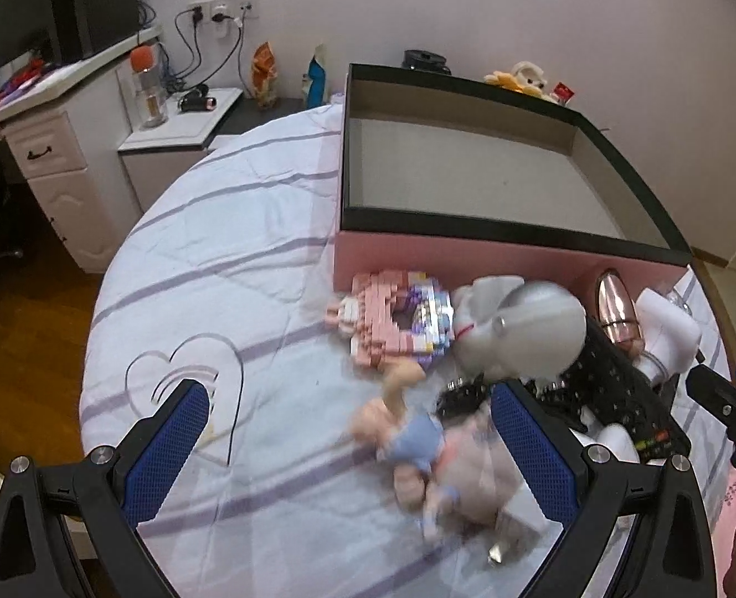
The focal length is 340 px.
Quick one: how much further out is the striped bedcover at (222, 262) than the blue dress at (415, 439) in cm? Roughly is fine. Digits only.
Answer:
7
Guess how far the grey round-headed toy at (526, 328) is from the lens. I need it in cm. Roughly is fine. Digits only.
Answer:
13
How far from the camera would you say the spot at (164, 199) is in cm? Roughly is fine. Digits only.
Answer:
22
